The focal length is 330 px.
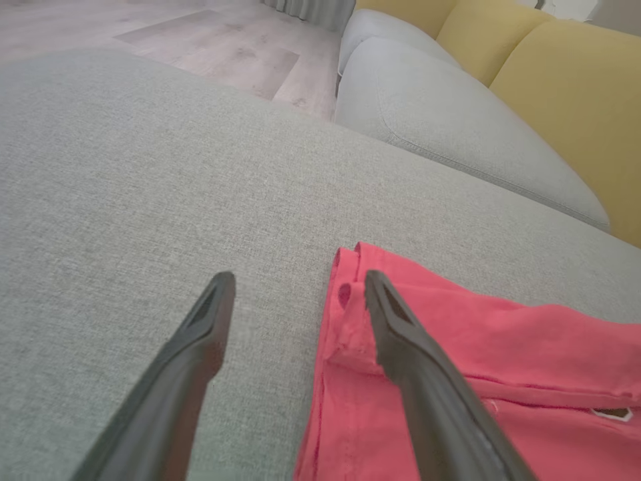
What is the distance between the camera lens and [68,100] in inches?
10.04

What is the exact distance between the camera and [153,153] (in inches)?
9.19

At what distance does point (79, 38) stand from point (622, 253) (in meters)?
1.752

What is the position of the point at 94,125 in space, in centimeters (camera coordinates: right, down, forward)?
(-17.2, -8.8, 23.9)

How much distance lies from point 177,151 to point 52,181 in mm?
86

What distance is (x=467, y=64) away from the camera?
5.756 feet

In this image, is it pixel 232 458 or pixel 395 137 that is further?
pixel 395 137

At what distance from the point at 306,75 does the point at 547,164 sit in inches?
58.22

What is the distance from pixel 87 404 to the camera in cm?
12.0

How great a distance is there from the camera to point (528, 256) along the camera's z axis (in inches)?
12.04

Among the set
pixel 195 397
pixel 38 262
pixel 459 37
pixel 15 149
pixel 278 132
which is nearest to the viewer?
pixel 195 397

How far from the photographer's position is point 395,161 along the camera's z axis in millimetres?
372

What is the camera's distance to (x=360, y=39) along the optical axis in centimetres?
152.0

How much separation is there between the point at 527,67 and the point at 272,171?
143.0 cm

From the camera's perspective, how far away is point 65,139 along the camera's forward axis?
0.217m

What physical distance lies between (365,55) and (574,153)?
0.713 metres

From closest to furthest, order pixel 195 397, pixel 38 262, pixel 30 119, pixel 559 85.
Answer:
pixel 195 397 < pixel 38 262 < pixel 30 119 < pixel 559 85

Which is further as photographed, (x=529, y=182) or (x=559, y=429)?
(x=529, y=182)

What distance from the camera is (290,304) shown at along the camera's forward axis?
0.181 metres

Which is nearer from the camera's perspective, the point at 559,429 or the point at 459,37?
the point at 559,429

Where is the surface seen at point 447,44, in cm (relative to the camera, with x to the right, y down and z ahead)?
(79.4, -123.5, 214.1)

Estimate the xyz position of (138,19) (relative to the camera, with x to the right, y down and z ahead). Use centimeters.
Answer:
(-92.4, -113.1, 161.7)

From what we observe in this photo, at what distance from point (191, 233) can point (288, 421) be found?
11.7 centimetres
